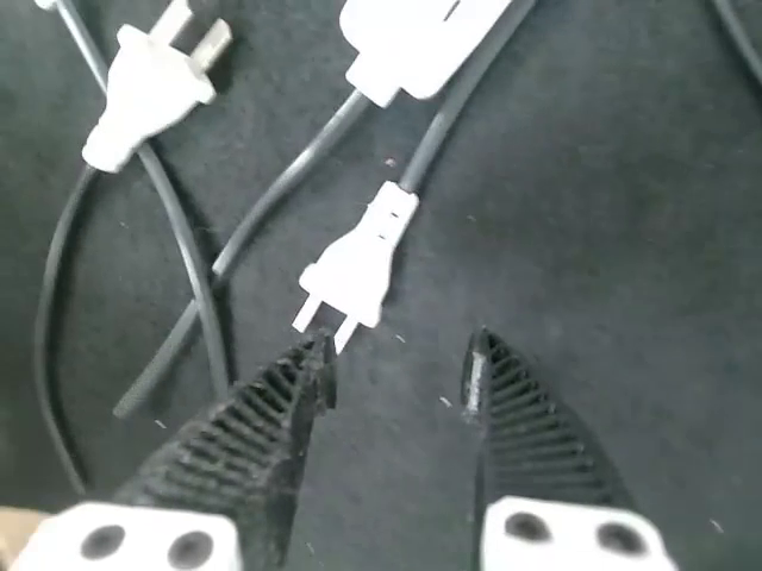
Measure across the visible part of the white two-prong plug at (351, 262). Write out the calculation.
Actual size ≈ 2.1 cm
Edges: (323, 254), (390, 275)
Size in the image = √((390 − 323)² + (275 − 254)²) = 70 px
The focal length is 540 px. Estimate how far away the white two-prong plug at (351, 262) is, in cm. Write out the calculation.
Depth = focal length × actual size ÷ size in the image = 540 × 2.1 ÷ 70 = 16.2 cm
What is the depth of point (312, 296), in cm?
16.8
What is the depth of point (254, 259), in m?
0.168
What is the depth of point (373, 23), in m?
0.133
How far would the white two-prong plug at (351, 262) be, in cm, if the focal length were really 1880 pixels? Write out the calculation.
Depth = focal length × actual size ÷ size in the image = 1880 × 2.1 ÷ 70 = 56.4 cm
